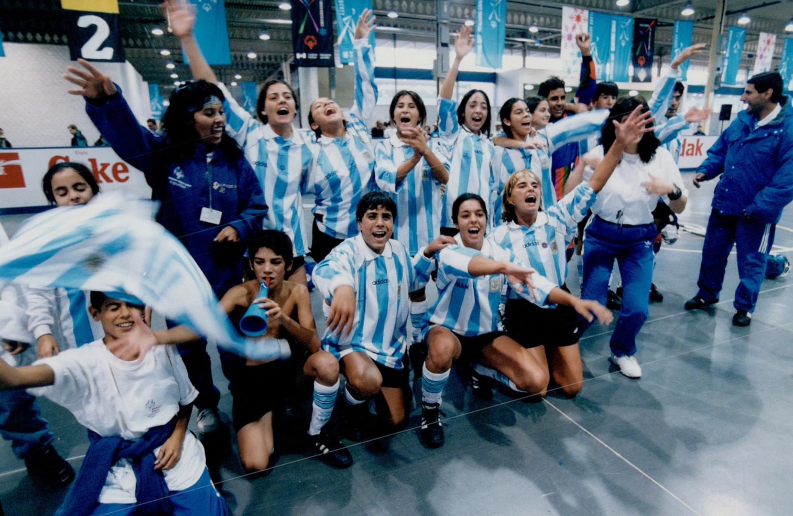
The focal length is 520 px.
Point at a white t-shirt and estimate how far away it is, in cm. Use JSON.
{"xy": [126, 406], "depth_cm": 176.5}
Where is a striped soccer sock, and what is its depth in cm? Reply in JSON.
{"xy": [322, 406], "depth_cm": 243.3}
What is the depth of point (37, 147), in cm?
119.2
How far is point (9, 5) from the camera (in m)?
1.12
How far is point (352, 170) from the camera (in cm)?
309.5
